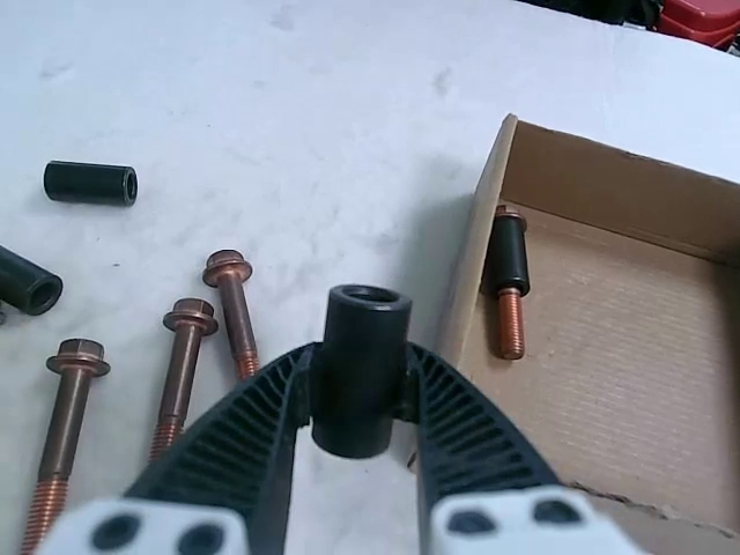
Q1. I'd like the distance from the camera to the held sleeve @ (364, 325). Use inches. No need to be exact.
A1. Roughly 5 in.

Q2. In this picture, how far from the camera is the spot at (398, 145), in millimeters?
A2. I'd say 295 mm.

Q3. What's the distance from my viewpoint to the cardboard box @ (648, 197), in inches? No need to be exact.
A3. It's roughly 10 in from the lens.

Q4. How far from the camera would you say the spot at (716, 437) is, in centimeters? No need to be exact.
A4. 22 cm.

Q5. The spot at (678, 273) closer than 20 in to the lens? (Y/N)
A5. Y

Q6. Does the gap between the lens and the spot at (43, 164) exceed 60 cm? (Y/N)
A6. N

